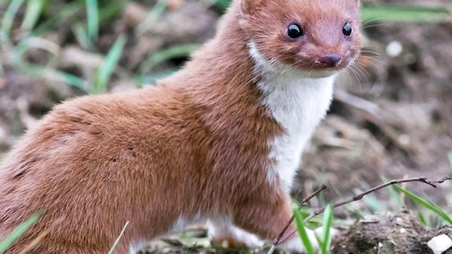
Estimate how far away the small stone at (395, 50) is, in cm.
689.8
